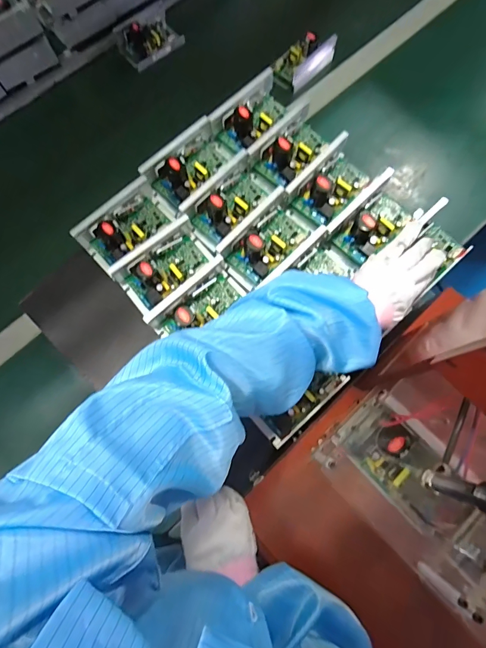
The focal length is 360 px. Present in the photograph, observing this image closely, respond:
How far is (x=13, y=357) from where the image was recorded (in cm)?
63.5

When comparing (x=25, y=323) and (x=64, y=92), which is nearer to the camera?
(x=25, y=323)

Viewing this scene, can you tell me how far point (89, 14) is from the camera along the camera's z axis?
0.745 meters

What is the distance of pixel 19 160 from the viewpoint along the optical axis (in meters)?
0.813

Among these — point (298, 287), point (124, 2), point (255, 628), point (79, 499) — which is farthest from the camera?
point (124, 2)

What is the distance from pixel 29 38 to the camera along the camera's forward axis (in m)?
0.715

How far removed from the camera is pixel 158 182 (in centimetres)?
53.1

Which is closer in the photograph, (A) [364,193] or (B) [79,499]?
(B) [79,499]

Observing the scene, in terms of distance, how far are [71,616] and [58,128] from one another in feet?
3.090

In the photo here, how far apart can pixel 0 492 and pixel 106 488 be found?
0.059 metres

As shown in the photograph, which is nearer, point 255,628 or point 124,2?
point 255,628

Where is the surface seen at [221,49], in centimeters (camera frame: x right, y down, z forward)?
(-5.8, -73.4, 94.9)

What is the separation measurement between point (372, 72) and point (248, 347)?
771 mm

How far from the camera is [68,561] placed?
0.165 m

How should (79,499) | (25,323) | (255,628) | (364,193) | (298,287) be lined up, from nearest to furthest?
(79,499), (255,628), (298,287), (364,193), (25,323)

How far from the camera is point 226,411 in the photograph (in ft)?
0.852

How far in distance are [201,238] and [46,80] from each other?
619 mm

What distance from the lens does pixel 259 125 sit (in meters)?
0.550

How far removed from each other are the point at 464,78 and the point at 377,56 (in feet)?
0.603

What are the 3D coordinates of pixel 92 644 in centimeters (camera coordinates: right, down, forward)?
(-6.2, 13.2, 14.6)

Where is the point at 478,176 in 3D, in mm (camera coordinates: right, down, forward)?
(470, -294, 709)

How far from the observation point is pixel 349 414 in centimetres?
42.3

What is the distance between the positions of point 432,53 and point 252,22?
0.561 m
